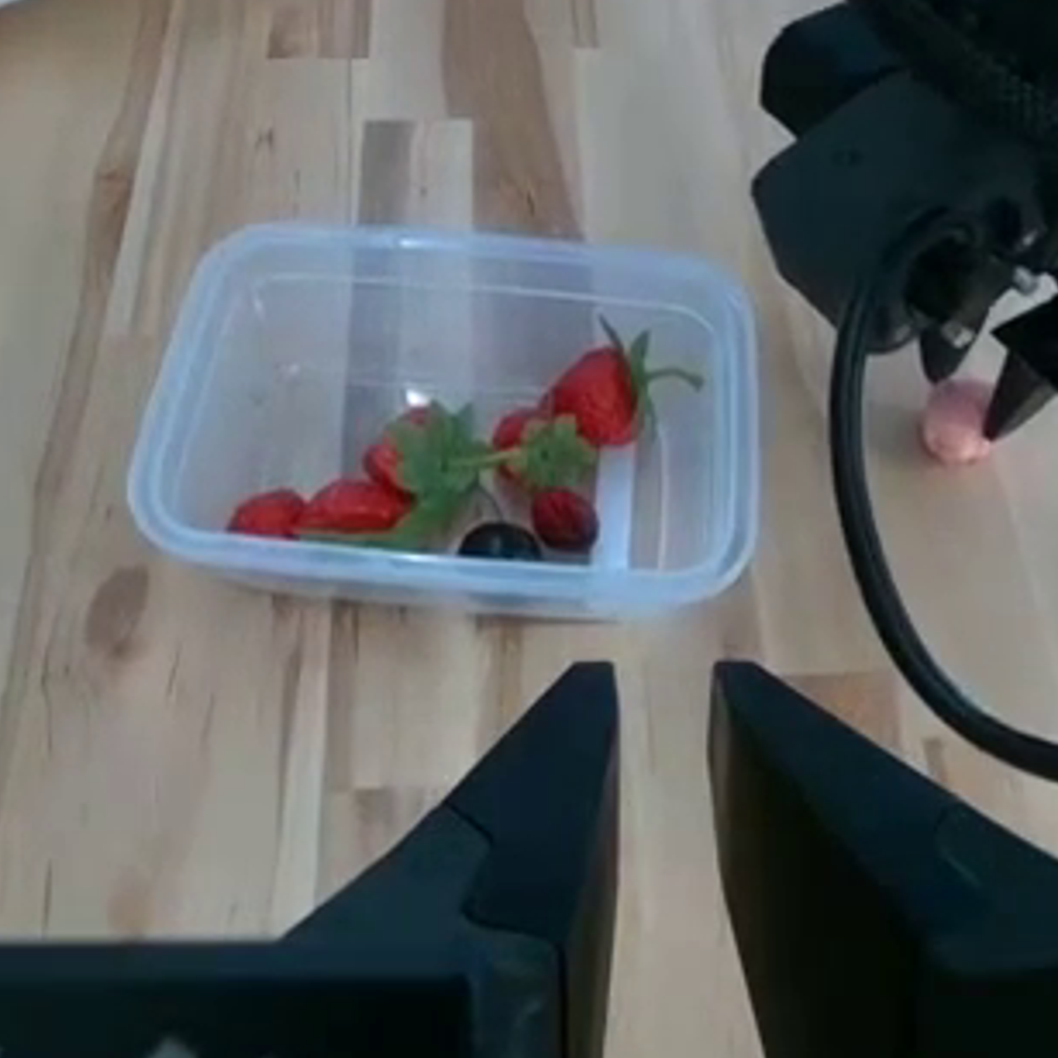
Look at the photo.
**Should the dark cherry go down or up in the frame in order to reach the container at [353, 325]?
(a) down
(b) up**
b

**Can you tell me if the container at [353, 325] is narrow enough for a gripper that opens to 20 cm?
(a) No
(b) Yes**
b

